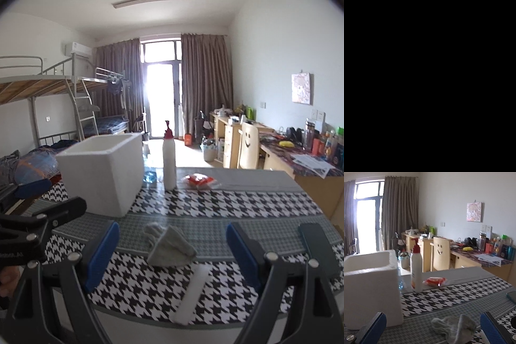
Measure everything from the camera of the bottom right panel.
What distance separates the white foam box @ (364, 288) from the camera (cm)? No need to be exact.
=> 20 cm.
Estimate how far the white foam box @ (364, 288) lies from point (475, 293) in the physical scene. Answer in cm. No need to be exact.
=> 40 cm.
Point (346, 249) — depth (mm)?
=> 2918 mm.
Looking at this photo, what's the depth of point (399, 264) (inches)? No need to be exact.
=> 113 in.
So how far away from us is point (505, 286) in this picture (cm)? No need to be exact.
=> 48 cm.
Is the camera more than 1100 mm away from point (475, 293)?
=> No.
